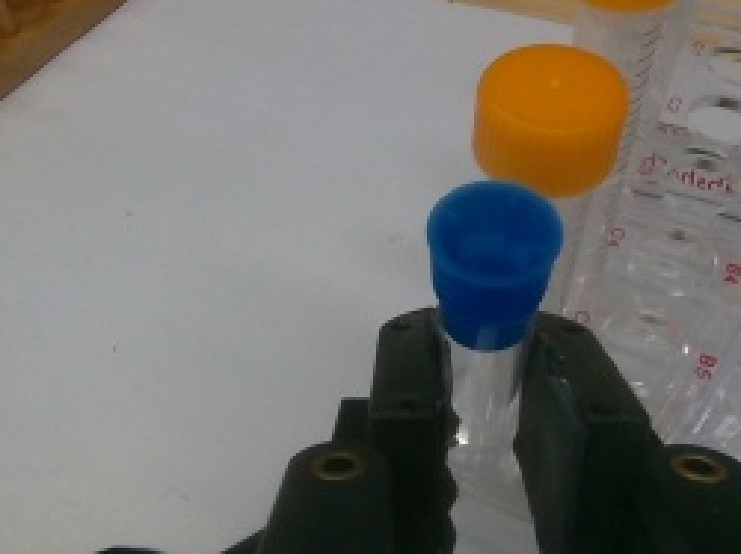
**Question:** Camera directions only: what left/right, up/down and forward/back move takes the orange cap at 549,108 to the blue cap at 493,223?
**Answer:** left 0.9 cm, down 1.7 cm and back 1.2 cm

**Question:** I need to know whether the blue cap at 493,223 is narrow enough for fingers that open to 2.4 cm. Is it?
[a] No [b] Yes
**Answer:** b

